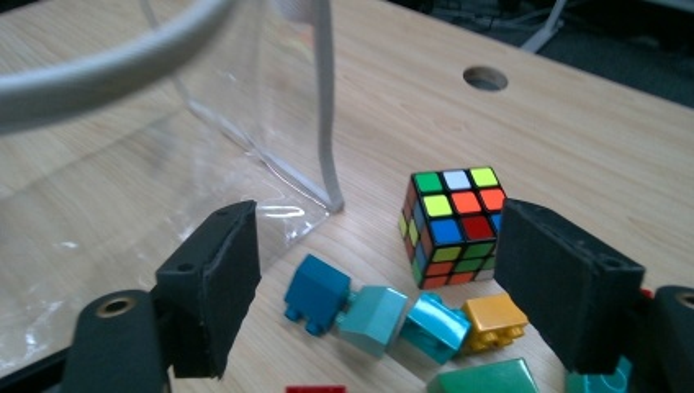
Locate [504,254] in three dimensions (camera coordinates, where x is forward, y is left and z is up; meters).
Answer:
(0.095, -0.043, -0.015)

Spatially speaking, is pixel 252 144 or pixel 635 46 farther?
pixel 635 46

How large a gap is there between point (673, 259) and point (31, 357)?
16.86 inches

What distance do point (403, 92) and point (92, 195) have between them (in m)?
0.298

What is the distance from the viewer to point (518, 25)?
5.888ft

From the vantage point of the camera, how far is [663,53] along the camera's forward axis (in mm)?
1659

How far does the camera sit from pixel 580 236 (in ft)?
0.247

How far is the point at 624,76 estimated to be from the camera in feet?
5.032

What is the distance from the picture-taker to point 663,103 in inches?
14.57

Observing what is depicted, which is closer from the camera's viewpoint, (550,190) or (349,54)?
(550,190)

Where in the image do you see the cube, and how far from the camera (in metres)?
(452,223), 0.204 metres

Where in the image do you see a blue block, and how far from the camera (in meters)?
(316,293), 0.208 meters

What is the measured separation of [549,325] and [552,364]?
17.2 centimetres

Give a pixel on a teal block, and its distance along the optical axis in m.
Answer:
(372, 315), 0.197 m

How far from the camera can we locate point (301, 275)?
211 mm

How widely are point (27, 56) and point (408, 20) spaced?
45.4cm

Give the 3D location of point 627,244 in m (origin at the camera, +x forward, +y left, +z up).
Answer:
(0.264, -0.211, -0.035)

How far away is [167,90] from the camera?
1.200 feet

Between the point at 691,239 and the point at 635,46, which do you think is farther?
the point at 635,46

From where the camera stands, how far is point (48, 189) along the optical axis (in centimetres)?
28.4
